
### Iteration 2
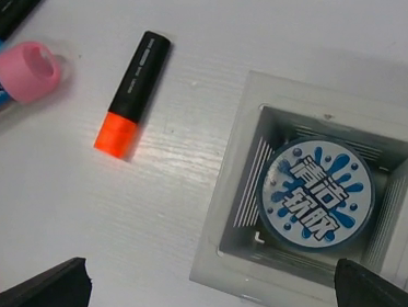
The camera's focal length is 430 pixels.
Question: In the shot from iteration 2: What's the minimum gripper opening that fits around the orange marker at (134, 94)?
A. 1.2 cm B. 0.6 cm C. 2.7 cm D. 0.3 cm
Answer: C. 2.7 cm

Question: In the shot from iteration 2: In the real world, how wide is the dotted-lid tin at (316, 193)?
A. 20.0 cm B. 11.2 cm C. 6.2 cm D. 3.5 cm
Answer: C. 6.2 cm


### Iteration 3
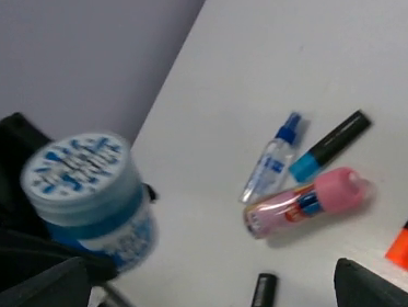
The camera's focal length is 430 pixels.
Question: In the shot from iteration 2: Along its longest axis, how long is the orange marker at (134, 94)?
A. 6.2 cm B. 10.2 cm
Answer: B. 10.2 cm

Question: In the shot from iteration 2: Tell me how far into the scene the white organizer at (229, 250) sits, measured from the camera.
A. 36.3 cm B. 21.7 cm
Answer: B. 21.7 cm

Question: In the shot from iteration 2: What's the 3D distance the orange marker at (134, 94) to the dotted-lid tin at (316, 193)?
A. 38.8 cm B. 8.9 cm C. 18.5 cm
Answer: C. 18.5 cm

